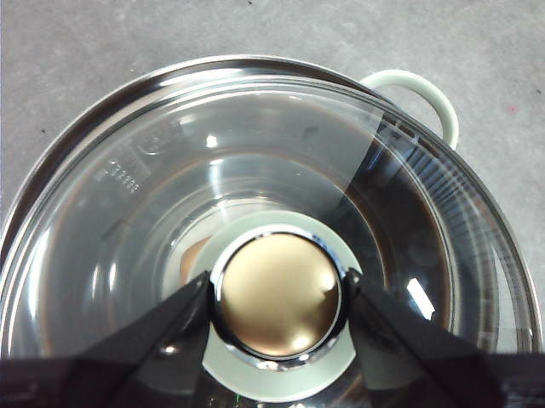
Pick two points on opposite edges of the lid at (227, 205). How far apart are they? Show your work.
Physical span ≈ 20.1 cm
Edges: (13, 209), (493, 202)
Span in the image = √((493 - 13)² + (209 - 202)²) = 480 px
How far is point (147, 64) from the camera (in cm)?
35.7
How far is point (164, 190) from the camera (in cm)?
19.2
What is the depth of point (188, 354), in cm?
10.0
